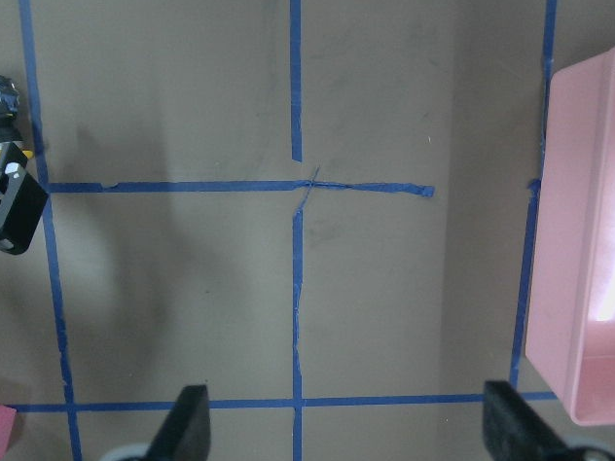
Depth reading at the spot at (158,104)? around 42.2 cm
The spot at (389,87) is how far from the camera? around 42.6 cm
Which one is more in the foreground, the spot at (29,393) or the spot at (256,25)? the spot at (256,25)
Can you tell how far the spot at (120,133) is from the camera? around 42.6 cm
